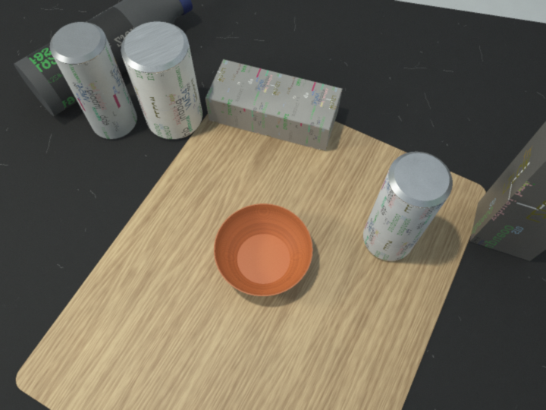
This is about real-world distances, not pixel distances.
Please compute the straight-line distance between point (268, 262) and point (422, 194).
Roughly 7 inches
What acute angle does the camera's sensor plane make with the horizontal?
Roughly 26°
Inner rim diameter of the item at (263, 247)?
Roughly 4 inches
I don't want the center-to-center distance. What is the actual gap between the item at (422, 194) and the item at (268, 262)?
Roughly 2 inches
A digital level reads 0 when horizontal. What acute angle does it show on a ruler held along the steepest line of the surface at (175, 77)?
Roughly 90°
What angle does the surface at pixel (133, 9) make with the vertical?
Roughly 80°
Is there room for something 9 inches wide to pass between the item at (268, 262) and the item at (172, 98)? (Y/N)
N
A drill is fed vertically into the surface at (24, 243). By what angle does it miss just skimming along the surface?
Roughly 90°
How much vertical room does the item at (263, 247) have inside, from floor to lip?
Roughly 1 inch
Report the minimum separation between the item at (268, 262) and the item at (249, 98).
Roughly 4 inches
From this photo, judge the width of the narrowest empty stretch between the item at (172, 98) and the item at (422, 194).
Roughly 9 inches
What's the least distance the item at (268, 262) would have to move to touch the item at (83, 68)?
Roughly 7 inches
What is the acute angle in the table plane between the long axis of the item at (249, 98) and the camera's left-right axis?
Roughly 17°
